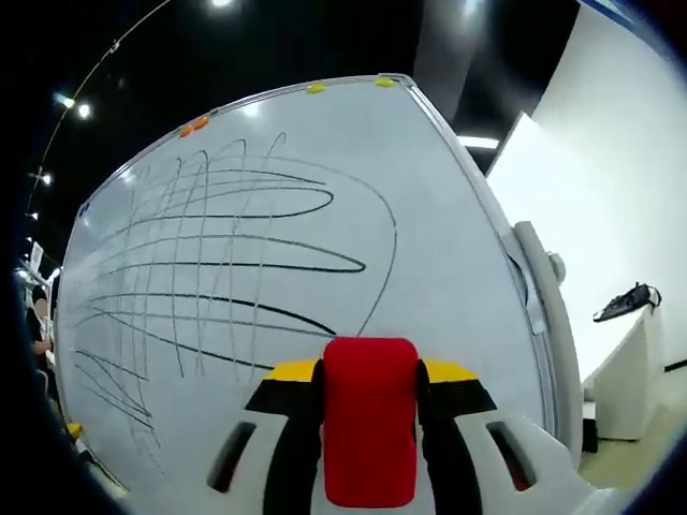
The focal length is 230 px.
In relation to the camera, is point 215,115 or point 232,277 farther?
point 215,115

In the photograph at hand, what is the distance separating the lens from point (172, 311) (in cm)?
12.4

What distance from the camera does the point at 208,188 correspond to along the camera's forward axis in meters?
0.17

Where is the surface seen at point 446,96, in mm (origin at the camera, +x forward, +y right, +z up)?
(1461, 694, 1396)

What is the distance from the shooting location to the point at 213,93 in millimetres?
859

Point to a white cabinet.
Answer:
[623, 370]

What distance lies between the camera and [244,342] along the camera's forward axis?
0.12m

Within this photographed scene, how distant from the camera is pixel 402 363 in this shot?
0.322 ft

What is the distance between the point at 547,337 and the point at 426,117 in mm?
250

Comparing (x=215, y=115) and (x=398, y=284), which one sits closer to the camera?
(x=398, y=284)

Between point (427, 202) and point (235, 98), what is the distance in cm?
149.8

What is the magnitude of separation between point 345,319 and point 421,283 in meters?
0.05

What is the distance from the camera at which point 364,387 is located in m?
0.09

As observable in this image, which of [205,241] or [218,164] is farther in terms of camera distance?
[218,164]

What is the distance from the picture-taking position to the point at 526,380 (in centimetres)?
10.9

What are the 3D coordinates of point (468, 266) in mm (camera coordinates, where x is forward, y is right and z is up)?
(143, 71, -4)

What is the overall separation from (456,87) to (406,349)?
6.997 feet

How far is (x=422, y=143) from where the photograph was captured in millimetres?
194
